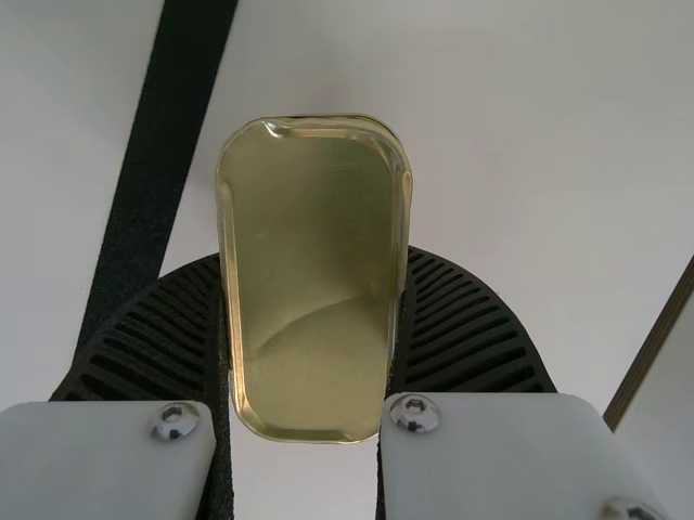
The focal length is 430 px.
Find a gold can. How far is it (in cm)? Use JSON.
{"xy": [315, 189], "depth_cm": 10.0}
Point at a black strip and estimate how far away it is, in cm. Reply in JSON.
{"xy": [193, 27], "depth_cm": 16.2}
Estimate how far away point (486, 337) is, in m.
0.086
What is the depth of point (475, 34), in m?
0.186
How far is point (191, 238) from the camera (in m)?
0.185
